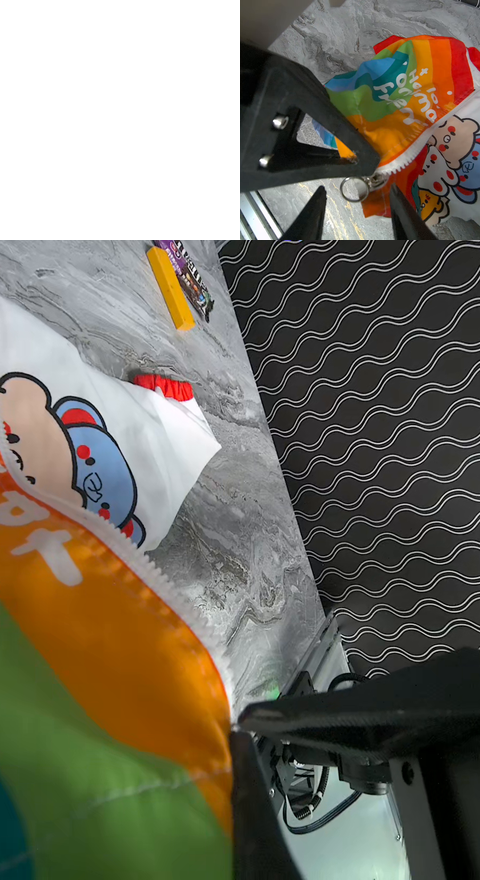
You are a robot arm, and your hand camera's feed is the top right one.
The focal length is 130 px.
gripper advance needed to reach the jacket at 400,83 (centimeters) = 16.2
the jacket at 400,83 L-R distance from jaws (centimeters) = right: 7.6
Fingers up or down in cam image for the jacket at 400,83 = up
